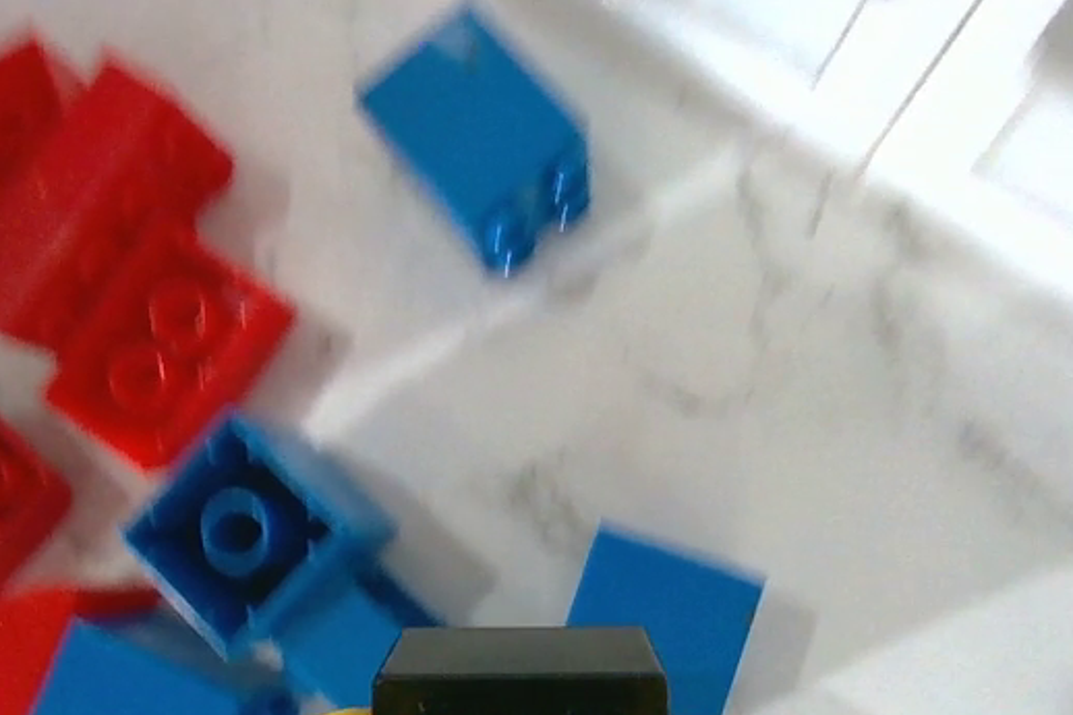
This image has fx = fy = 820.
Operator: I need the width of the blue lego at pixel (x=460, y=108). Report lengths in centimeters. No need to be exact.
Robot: 3 cm
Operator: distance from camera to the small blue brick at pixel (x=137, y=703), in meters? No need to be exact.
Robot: 0.16 m
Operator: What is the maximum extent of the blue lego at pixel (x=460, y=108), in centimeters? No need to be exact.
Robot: 5 cm
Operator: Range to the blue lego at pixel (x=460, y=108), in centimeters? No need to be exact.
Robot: 16 cm
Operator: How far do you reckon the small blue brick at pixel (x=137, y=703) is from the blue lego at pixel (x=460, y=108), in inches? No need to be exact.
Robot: 5 in
